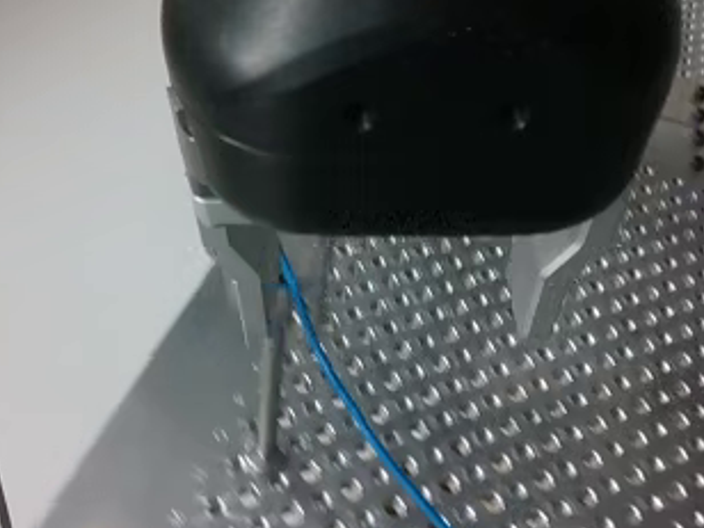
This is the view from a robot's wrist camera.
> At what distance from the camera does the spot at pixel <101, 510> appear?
About 0.285 meters.
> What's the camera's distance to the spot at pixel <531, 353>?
Roughly 0.365 meters.
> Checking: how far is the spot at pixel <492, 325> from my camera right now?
0.378 meters.
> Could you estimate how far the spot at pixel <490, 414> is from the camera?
Its depth is about 0.337 meters.
